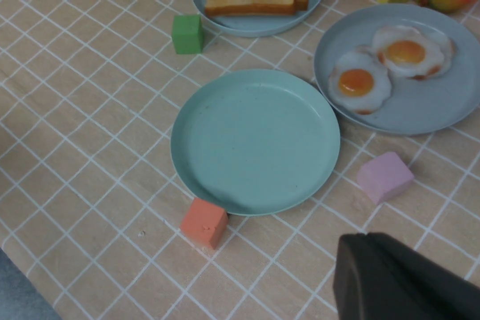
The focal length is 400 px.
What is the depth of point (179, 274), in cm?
41.1
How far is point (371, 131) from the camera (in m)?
0.451
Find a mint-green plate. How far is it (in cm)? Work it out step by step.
Position in the image: (256, 137)
Edge pixels: (183, 106), (328, 177)
Span in the image = sqrt((328 - 183)^2 + (177 - 106)^2) = 161 px
Real span: about 18.7 cm
Depth = focal length * real span / span in the image = 400 * 18.7 / 161 = 46.5 cm
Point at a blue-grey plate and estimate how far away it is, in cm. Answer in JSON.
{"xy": [246, 26], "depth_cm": 54.6}
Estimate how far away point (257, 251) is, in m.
0.409
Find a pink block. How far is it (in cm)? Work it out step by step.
Position in the image: (384, 178)
Edge pixels: (365, 192), (403, 163)
Span in the image = sqrt((403 - 365)^2 + (192 - 163)^2) = 48 px
Real span: about 4.5 cm
Depth = focal length * real span / span in the image = 400 * 4.5 / 48 = 37.5 cm
